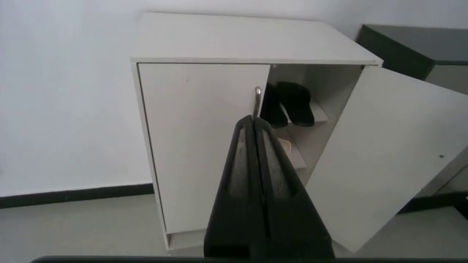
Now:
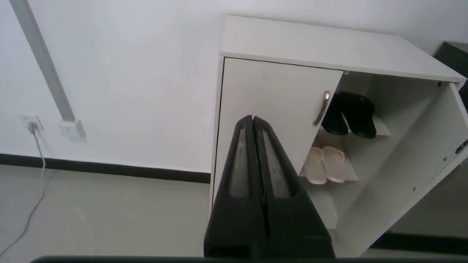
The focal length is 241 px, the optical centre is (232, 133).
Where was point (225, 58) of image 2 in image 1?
[138, 64]
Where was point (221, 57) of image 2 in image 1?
[133, 63]
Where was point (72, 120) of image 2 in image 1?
out of view
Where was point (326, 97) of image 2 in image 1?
[258, 93]
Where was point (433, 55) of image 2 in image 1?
[355, 38]
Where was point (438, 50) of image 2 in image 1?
[359, 33]
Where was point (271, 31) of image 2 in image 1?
[194, 27]
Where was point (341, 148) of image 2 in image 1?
[287, 138]
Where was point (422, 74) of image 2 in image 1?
[344, 59]
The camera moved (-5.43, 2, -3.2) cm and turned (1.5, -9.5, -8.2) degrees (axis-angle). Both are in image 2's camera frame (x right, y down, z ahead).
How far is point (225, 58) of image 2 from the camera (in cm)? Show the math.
Match in image 1: (138, 64)
Lens distortion: small
Without the rotation = (138, 64) rotated by (-1.5, 9.5, 8.2) degrees = (192, 64)
Parallax in x = 192 − 225 = -33 px
Pixels from centre = 192 − 232 = -40 px
Depth = (focal length × move right − pixels from centre × move ahead) / parallax = (241 × (-5.43) − (-40) × (-3.2)) / (-33) = (-1308.63 − 128) / (-33) = -1436.63 / (-33) = 43.5 cm
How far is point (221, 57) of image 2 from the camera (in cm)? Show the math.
Match in image 1: (133, 63)
Lens distortion: small
Without the rotation = (133, 63) rotated by (-1.5, 9.5, 8.2) degrees = (187, 63)
Parallax in x = 187 − 221 = -34 px
Pixels from centre = 187 − 232 = -45 px
Depth = (focal length × move right − pixels from centre × move ahead) / parallax = (241 × (-5.43) − (-45) × (-3.2)) / (-34) = (-1308.63 − 144) / (-34) = -1452.63 / (-34) = 42.7 cm
